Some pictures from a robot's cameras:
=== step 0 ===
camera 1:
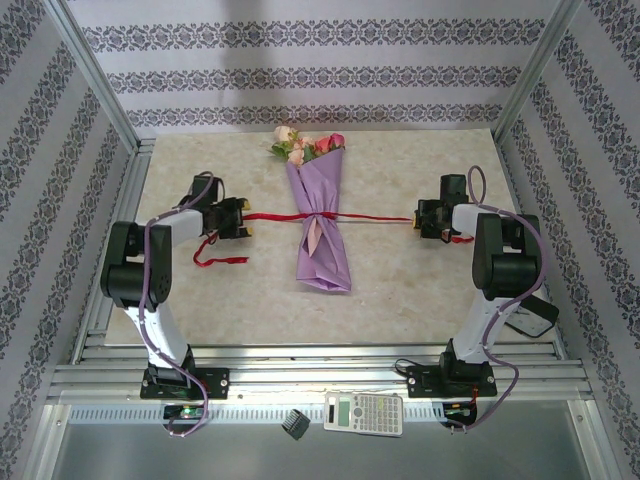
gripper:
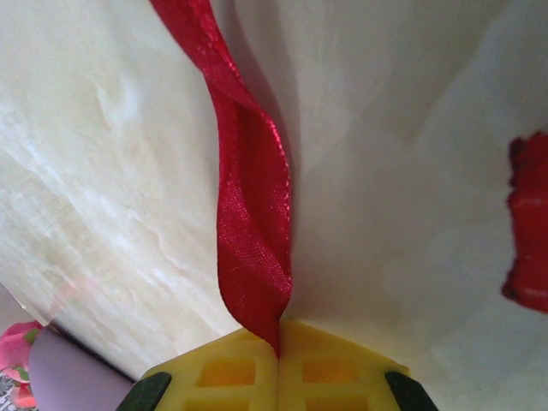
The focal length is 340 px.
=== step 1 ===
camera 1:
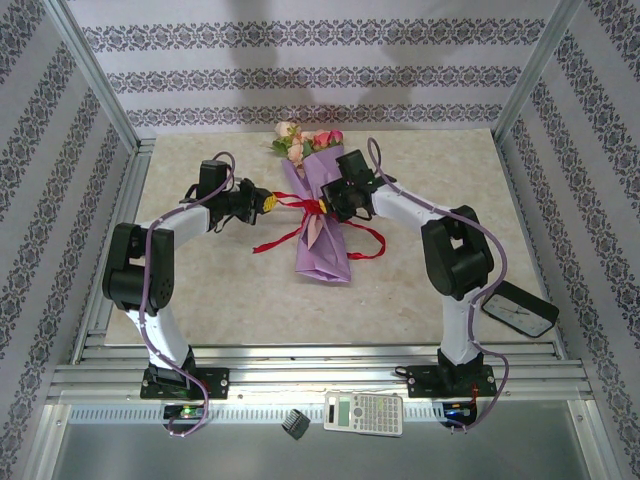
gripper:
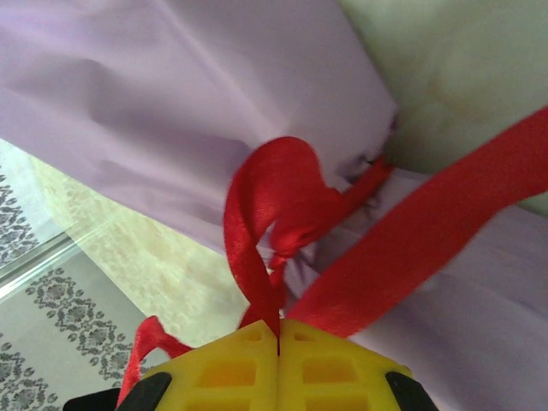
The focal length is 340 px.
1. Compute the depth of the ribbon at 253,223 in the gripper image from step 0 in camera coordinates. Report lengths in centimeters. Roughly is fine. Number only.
7
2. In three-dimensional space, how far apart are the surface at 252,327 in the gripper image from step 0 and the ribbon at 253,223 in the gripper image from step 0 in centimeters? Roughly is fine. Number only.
3
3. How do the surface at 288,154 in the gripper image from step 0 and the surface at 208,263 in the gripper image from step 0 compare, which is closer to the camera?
surface at 288,154 in the gripper image from step 0
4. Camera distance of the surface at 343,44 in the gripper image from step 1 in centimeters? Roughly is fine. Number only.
10
